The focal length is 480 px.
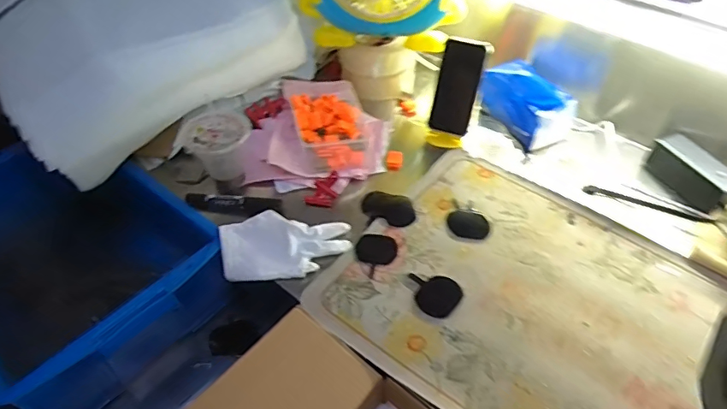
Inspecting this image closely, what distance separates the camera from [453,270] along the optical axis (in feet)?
2.033

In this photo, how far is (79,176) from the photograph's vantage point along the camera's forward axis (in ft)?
2.393

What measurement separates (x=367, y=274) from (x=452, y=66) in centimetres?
36.2

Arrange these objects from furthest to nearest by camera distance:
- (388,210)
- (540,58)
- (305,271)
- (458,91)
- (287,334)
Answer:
(540,58) > (458,91) > (388,210) > (305,271) > (287,334)

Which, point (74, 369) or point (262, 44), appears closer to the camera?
point (74, 369)

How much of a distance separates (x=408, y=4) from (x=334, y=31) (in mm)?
143

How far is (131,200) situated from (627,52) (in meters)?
0.845

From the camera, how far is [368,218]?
67.7 cm

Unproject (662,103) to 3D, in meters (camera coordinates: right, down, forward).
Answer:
(0.513, -0.174, 0.823)

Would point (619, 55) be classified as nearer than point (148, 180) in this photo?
No

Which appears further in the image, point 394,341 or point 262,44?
point 262,44

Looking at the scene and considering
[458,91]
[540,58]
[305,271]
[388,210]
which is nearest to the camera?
[305,271]

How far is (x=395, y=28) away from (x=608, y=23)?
35.5cm

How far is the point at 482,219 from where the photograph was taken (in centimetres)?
68.8

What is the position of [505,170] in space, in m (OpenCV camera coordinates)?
(0.222, -0.053, 0.753)

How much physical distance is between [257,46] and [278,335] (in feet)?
1.406

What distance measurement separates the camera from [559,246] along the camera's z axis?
658mm

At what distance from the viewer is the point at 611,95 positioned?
87.0 cm

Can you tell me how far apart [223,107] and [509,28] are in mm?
627

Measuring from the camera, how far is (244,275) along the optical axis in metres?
0.614

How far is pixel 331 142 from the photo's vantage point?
736 millimetres

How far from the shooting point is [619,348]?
55.2cm

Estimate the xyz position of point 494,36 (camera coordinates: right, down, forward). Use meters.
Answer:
(0.280, -0.359, 1.024)
